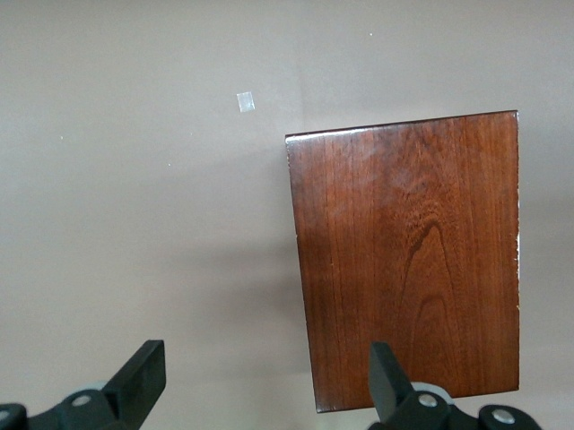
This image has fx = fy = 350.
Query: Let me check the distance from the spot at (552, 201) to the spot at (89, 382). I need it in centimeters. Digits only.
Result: 90.2
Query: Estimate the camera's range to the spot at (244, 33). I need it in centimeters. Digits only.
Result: 55.1
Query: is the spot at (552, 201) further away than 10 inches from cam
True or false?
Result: true
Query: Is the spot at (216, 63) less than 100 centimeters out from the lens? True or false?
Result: true
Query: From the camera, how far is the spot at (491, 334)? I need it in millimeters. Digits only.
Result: 417
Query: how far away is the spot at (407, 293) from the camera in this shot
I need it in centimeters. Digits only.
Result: 40.6
